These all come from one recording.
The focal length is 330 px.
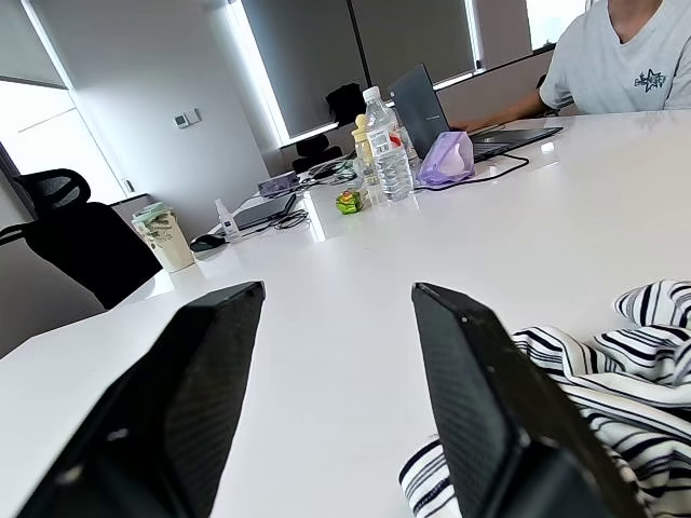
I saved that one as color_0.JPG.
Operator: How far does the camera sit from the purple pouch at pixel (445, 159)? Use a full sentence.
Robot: Relative to the camera, the purple pouch at pixel (445, 159) sits at a depth of 67.7 cm.
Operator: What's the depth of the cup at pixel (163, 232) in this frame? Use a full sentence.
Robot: The camera sees the cup at pixel (163, 232) at a depth of 73.2 cm.
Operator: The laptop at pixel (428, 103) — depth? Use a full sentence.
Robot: The laptop at pixel (428, 103) appears at a camera distance of 80.0 cm.
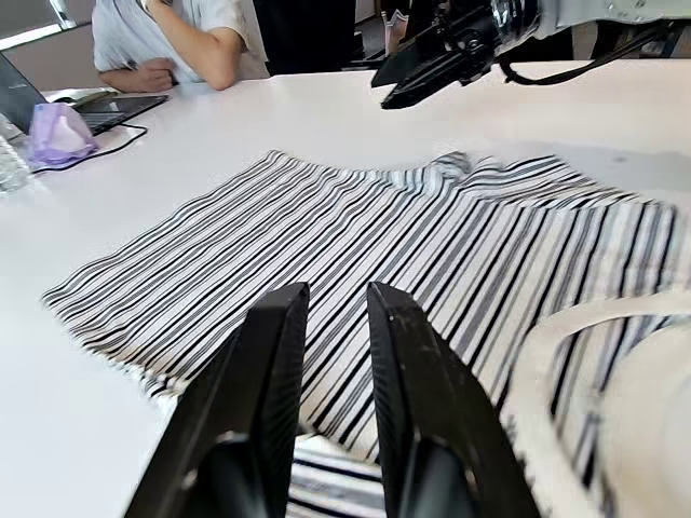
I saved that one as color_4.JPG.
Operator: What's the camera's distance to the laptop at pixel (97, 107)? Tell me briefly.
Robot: The depth of the laptop at pixel (97, 107) is 87.6 cm.
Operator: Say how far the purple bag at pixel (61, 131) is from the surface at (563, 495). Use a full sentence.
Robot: In the real scene, the purple bag at pixel (61, 131) and the surface at (563, 495) are separated by 84.3 cm, point to point.
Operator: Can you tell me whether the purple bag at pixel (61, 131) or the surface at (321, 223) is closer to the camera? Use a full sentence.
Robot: Depth-wise, of the purple bag at pixel (61, 131) and the surface at (321, 223), the nearer is the surface at (321, 223).
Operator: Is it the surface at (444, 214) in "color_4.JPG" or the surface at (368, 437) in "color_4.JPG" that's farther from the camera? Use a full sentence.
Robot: Comparing the surface at (444, 214) in "color_4.JPG" with the surface at (368, 437) in "color_4.JPG", the object at greater depth is the surface at (444, 214) in "color_4.JPG".
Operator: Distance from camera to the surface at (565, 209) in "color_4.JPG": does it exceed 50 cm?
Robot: no
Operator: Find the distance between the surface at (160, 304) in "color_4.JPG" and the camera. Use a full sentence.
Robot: In camera coordinates, the surface at (160, 304) in "color_4.JPG" has a depth of 27.5 cm.
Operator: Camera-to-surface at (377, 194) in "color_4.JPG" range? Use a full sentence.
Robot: Looking through the camera, the surface at (377, 194) in "color_4.JPG" is about 34.1 cm away.
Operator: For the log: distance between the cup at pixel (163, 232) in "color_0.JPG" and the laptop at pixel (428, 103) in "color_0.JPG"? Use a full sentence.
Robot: The cup at pixel (163, 232) in "color_0.JPG" and the laptop at pixel (428, 103) in "color_0.JPG" are 69.3 cm apart.
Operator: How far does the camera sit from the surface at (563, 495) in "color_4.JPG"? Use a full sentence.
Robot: The camera is separated from the surface at (563, 495) in "color_4.JPG" by 14.0 cm.
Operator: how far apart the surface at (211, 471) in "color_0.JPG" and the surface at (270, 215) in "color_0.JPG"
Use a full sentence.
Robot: The Euclidean distance from the surface at (211, 471) in "color_0.JPG" to the surface at (270, 215) in "color_0.JPG" measures 95.4 cm.
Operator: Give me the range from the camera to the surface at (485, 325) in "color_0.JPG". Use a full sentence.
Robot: The picture puts the surface at (485, 325) in "color_0.JPG" at a depth of 6.8 cm.
